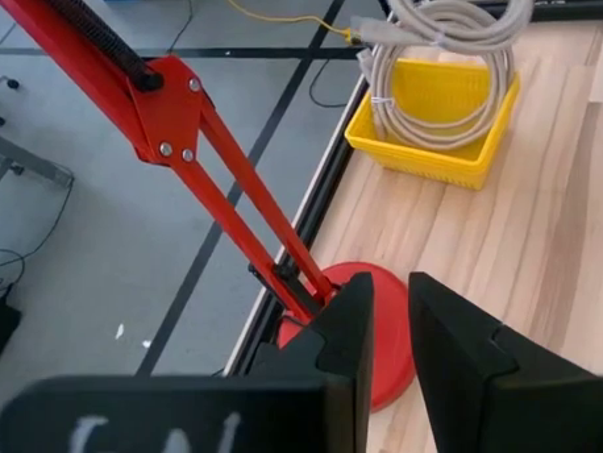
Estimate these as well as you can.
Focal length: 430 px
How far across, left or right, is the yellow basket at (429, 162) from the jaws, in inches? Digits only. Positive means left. -2.5
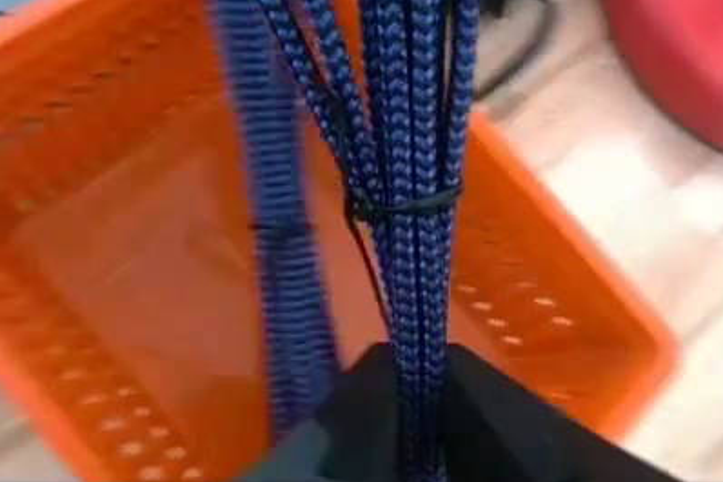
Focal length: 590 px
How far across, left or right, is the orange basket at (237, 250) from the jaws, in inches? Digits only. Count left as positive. 2.0
